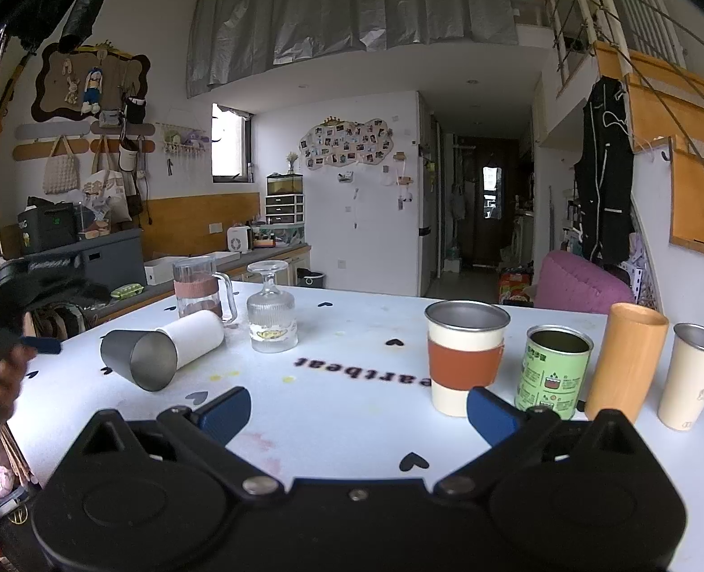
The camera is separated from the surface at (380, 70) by 2.1 m.
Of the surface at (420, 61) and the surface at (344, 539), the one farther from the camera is the surface at (420, 61).
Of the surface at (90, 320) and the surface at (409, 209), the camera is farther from the surface at (409, 209).
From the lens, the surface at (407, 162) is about 2.7 m away.
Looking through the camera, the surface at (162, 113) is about 2.0 m away.
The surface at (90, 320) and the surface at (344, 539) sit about 1.6 m from each other.
